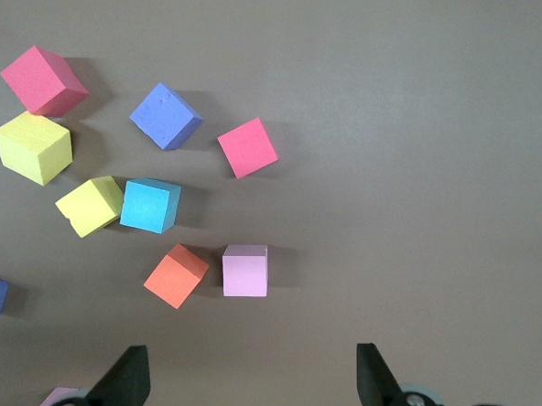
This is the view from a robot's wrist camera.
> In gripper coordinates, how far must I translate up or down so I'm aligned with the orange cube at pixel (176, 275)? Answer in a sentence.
In the gripper's own frame, the vertical correction needed to align with the orange cube at pixel (176, 275) is 5.4 centimeters down.
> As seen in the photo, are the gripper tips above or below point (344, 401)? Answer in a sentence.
The gripper tips appear above point (344, 401) in the photo.
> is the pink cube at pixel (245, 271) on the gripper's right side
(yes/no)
no
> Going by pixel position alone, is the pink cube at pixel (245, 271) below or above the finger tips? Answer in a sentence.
The pink cube at pixel (245, 271) appears above the finger tips in the 2D image.
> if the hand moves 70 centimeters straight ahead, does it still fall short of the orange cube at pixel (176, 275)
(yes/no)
no
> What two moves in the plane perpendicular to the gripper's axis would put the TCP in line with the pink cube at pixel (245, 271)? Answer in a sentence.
To line the gripper up with the pink cube at pixel (245, 271) in its own frame, it should move 2.8 centimeters to the left and 4.6 centimeters down.
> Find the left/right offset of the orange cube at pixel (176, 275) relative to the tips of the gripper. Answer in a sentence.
It's 12.5 centimeters to the left.
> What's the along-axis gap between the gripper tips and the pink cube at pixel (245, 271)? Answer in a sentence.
The pink cube at pixel (245, 271) is 31.8 centimeters ahead.
